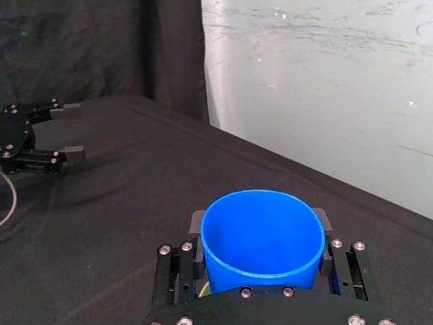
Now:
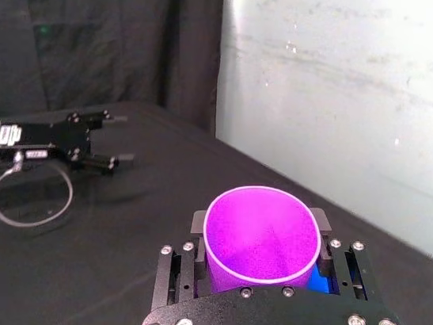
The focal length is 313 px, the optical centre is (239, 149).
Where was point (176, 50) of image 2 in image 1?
[157, 34]
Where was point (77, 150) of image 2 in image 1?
[9, 145]
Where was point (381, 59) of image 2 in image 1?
[383, 8]
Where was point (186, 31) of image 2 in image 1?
[164, 11]
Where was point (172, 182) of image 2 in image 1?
[149, 175]
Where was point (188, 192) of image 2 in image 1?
[166, 184]
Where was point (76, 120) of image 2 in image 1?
[14, 111]
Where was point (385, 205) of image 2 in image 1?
[405, 179]
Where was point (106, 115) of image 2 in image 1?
[54, 103]
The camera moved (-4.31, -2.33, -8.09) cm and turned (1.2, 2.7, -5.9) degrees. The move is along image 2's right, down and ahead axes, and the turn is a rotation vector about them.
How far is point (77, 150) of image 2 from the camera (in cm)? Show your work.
Match in image 1: (9, 145)
Lens distortion: small
With the camera's turn undone = (9, 145) rotated by (-1.2, -2.7, 5.9) degrees = (-13, 126)
Shift in x = -13 - 77 = -90 px
Pixels from centre = -13 - 239 = -252 px
Depth = (focal length · move right - pixels from centre · move ahead) / shift = (313 · (-4.31) - (-252) · (-8.09)) / (-90) = (-1349.03 - 2038.68) / (-90) = -3387.71 / (-90) = 37.6 cm
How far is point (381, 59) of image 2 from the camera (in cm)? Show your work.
Match in image 1: (383, 8)
Lens distortion: small
With the camera's turn undone = (383, 8) rotated by (-1.2, -2.7, 5.9) degrees = (377, 33)
Shift in y = 33 - 59 = -26 px
Pixels from centre = 33 - 149 = -116 px
Depth = (focal length · move down - pixels from centre · move ahead) / shift = (313 · (-2.33) - (-116) · (-8.09)) / (-26) = (-729.29 - 938.44) / (-26) = -1667.73 / (-26) = 64.1 cm
